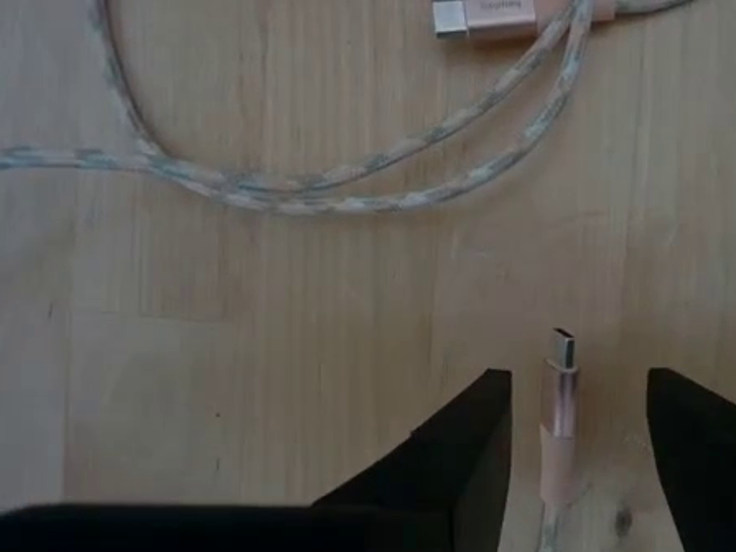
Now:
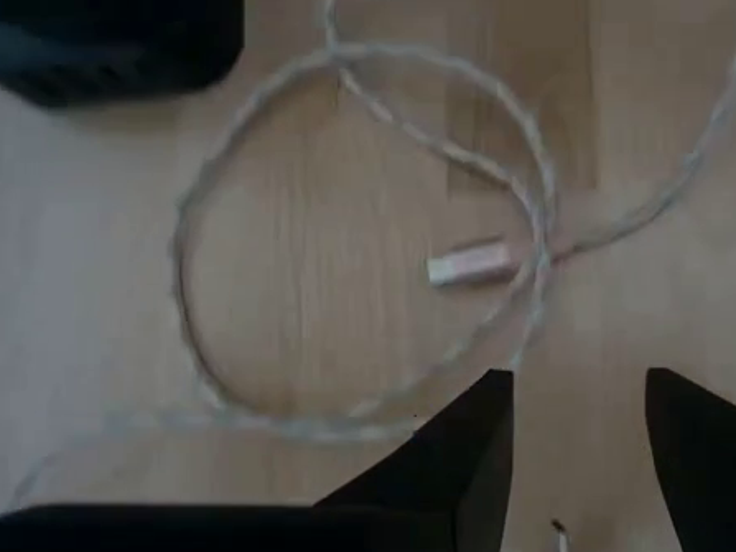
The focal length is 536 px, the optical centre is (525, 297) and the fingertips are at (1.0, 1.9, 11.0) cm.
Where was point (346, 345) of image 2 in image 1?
[323, 99]
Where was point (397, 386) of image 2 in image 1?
[384, 151]
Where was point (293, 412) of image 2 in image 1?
[255, 172]
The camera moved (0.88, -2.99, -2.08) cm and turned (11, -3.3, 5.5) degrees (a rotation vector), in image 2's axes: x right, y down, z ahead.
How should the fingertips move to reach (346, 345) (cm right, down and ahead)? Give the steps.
In image 1: (323, 99)
Lens distortion: small
With the camera's turn undone = (323, 99) rotated by (-11, 3.3, -5.5) degrees = (354, 229)
Disparity in y = 229 - 345 = -116 px
Pixels from centre = 229 - 297 = -68 px
Depth = (focal length · move down - pixels from centre · move ahead) / disparity = (536 · (-2.99) - (-68) · (-2.08)) / (-116) = (-1602.64 - 141.44) / (-116) = -1744.08 / (-116) = 15.0 cm
Right of the camera = (x - centre x) · depth / focal length = (346 - 525) · 15.0 / 536 = -5.0 cm
Down from the camera = (y - centre y) · depth / focal length = (345 - 297) · 15.0 / 536 = 1.3 cm
From the fingertips = (right, down, depth) - fingertips = (-5.0, 1.3, 15.0) - (1.0, 1.9, 11.0) = (-6.0, -0.6, 4.0) cm
Is that point where the fingertips would close? no
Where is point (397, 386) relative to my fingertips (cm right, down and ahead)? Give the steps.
In image 1: (384, 151)
Lens distortion: small
With the camera's turn undone = (384, 151) rotated by (-11, 3.3, -5.5) degrees = (412, 270)
Disparity in y = 270 - 386 = -116 px
Pixels from centre = 270 - 297 = -27 px
Depth = (focal length · move down - pixels from centre · move ahead) / disparity = (536 · (-2.99) - (-27) · (-2.08)) / (-116) = (-1602.64 - 56.16) / (-116) = -1658.8 / (-116) = 14.3 cm
Right of the camera = (x - centre x) · depth / focal length = (397 - 525) · 14.3 / 536 = -3.4 cm
Down from the camera = (y - centre y) · depth / focal length = (386 - 297) · 14.3 / 536 = 2.4 cm
From the fingertips = (right, down, depth) - fingertips = (-3.4, 2.4, 14.3) - (1.0, 1.9, 11.0) = (-4.4, 0.5, 3.3) cm
Is that point where the fingertips would close? no
